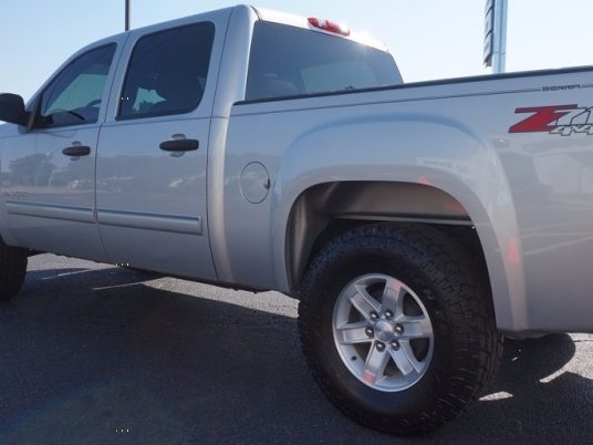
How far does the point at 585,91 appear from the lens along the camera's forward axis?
213 centimetres

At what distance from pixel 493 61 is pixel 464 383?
11.0ft

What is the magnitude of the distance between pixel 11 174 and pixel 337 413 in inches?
126

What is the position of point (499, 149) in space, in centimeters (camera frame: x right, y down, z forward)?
(75, -27, 231)

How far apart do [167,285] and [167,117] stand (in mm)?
2609

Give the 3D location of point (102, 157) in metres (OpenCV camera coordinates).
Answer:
(-1.20, -0.40, 4.01)

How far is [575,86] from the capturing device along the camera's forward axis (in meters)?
2.15

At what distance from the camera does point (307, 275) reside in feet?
9.65

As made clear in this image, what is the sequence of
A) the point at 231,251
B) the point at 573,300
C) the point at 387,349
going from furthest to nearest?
the point at 231,251 → the point at 387,349 → the point at 573,300

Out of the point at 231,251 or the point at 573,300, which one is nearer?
the point at 573,300

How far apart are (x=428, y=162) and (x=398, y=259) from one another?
419 millimetres

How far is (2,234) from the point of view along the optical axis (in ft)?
16.3

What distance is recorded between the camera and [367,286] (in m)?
2.84

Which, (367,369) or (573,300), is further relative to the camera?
(367,369)

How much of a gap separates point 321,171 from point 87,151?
1928 mm

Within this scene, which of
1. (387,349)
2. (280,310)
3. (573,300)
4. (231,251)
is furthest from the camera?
(280,310)

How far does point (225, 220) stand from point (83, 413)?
1110mm

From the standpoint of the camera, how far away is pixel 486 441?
2.62 meters

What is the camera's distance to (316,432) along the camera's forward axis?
2753mm

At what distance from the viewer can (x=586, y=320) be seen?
2.25m

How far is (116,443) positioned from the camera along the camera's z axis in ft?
8.83

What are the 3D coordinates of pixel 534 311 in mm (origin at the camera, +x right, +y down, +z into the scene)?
(896, 335, 2350)

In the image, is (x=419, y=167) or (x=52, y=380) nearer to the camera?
(x=419, y=167)
